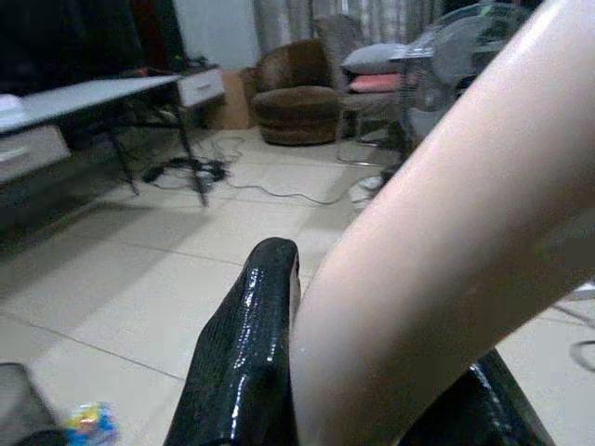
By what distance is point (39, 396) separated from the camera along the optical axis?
81.2 centimetres

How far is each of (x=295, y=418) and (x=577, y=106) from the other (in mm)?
66

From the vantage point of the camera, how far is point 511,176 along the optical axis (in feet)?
0.21

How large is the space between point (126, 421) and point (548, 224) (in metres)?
1.08

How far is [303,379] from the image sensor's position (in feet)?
0.20

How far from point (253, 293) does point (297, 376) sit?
0.055 feet

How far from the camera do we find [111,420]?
0.92 meters

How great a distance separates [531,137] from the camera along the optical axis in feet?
0.20

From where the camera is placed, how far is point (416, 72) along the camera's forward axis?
1.08 m

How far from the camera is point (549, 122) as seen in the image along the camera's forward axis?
0.200 ft

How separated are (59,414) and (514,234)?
1200mm

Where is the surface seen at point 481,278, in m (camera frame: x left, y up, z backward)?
(-0.033, -0.011, -0.068)

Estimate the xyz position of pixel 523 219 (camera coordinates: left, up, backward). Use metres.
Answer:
(-0.038, 0.000, -0.064)

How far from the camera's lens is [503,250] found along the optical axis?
0.07 m

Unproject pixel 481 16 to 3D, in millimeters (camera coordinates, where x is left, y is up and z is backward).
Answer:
(-476, 526, -984)

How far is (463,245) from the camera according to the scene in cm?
6.9
